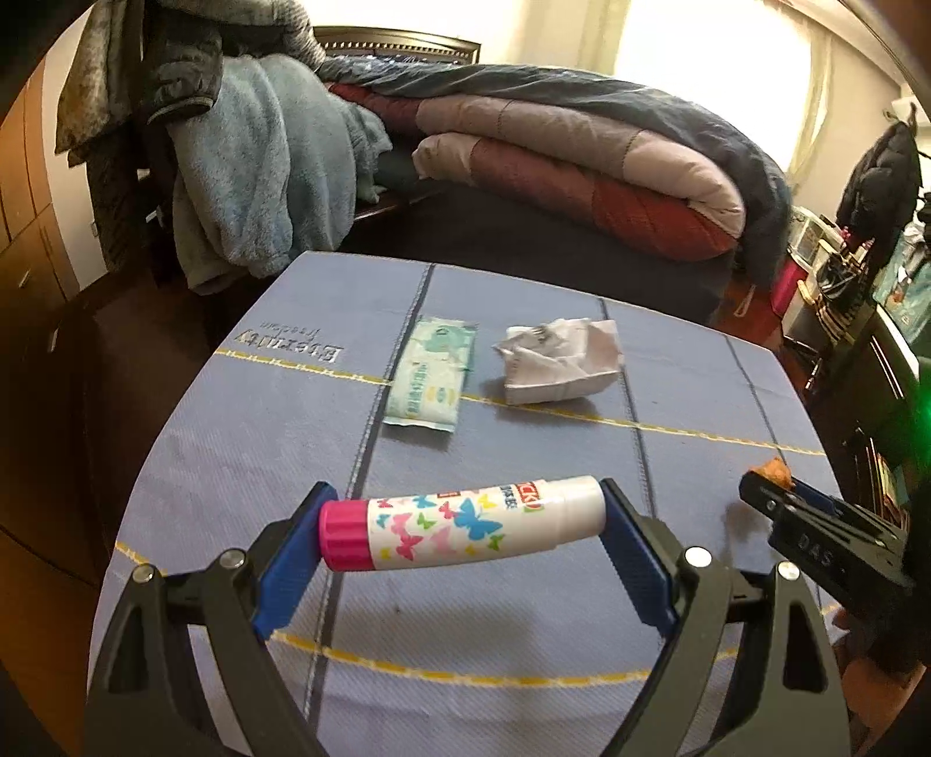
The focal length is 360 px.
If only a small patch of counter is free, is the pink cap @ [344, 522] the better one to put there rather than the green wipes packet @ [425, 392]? yes
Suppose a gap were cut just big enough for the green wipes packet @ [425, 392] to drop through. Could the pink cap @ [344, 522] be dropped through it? yes
